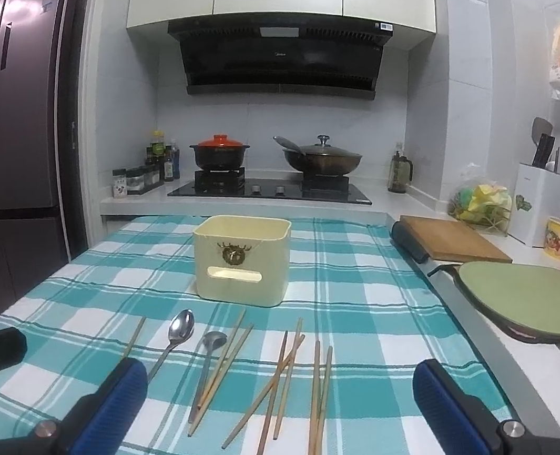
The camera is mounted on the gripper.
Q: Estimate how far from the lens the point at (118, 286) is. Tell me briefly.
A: About 0.59 metres from the camera.
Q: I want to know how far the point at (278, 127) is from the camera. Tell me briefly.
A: About 1.52 metres from the camera.
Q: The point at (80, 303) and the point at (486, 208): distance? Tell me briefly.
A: Around 1.12 metres.
